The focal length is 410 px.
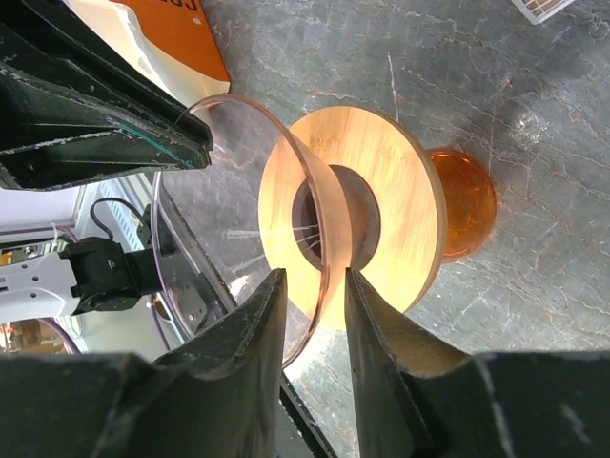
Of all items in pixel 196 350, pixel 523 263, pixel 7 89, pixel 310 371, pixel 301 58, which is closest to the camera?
pixel 196 350

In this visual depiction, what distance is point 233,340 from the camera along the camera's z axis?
0.085 m

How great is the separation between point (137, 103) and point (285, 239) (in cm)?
10.8

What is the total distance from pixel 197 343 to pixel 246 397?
0.065 feet

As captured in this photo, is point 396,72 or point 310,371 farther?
point 310,371

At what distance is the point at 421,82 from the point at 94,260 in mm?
412

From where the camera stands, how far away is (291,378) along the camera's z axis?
0.470m

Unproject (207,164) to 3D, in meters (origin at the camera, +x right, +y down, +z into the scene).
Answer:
(-0.045, -0.030, 0.191)

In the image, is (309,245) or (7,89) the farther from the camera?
(309,245)

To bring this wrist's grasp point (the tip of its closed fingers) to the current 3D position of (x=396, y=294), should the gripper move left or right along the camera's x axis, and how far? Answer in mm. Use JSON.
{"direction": "right", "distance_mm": 41}

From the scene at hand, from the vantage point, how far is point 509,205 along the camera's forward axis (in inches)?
11.45

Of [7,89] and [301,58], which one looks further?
[301,58]

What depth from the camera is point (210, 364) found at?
0.072m

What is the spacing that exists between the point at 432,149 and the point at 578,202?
11.0 centimetres

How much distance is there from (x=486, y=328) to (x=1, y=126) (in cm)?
32.1

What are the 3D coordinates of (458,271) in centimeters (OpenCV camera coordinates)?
(12.3, 3.4, 32.2)

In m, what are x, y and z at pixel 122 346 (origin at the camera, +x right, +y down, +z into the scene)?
(-0.336, 0.217, 0.766)

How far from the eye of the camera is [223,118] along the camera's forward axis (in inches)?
7.56

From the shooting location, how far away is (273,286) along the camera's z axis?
0.124 metres

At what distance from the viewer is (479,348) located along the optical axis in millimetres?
317

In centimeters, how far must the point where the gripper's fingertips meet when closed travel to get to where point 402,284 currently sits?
6.4

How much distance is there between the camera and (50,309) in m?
0.455

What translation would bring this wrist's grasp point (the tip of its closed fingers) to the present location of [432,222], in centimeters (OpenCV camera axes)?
(5.4, -2.1, 3.3)

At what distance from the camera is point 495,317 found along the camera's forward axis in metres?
0.306

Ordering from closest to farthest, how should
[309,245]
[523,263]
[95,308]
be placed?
[309,245], [523,263], [95,308]

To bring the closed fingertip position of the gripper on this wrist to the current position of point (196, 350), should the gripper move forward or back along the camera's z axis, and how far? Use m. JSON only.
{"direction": "back", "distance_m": 0.070}
